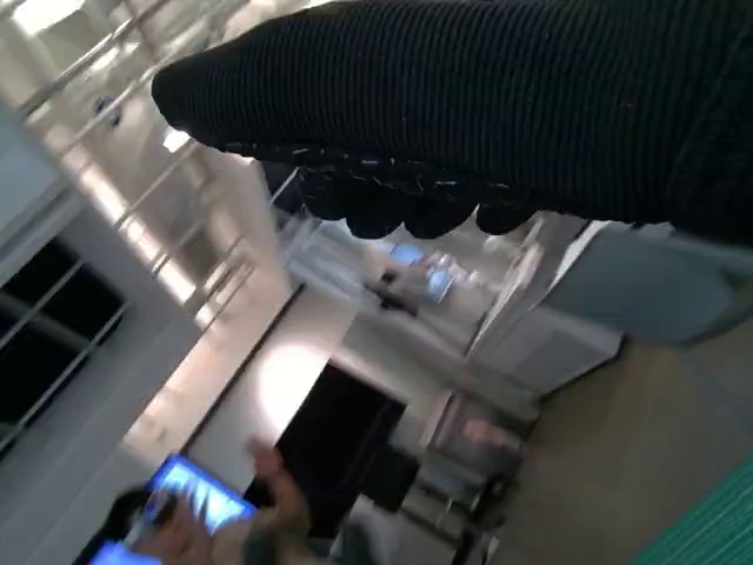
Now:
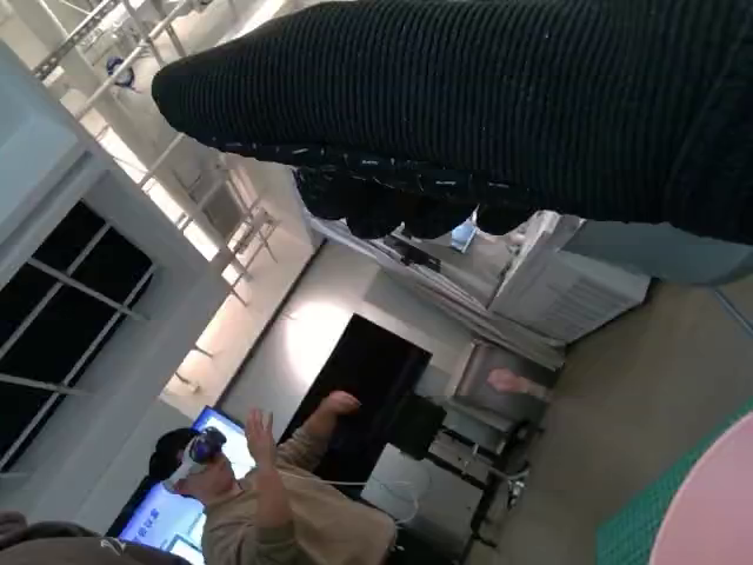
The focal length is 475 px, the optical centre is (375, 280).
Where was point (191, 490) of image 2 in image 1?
[148, 550]
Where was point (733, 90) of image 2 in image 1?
on the gripper
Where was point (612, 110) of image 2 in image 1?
on the gripper
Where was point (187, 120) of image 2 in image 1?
on the gripper
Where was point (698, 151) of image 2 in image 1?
on the gripper
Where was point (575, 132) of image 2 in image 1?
on the gripper
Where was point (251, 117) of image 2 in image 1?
on the gripper
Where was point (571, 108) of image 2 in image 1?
on the gripper
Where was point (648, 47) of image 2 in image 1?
on the gripper
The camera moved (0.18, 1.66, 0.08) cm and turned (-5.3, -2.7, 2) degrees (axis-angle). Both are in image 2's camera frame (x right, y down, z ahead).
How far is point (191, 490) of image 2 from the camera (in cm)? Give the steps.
Match in image 1: (148, 550)
Lens distortion: small
With the camera's turn undone = (148, 550) rotated by (5.3, 2.7, -2) degrees = (193, 497)
Parallax in y = 497 − 490 = 7 px, too small to triangulate
Depth by eye ≈ 127.2 cm
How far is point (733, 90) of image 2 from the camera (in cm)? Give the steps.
Match in image 1: it moves with the camera, so can't triangulate
Depth by eye ≈ 5.6 cm
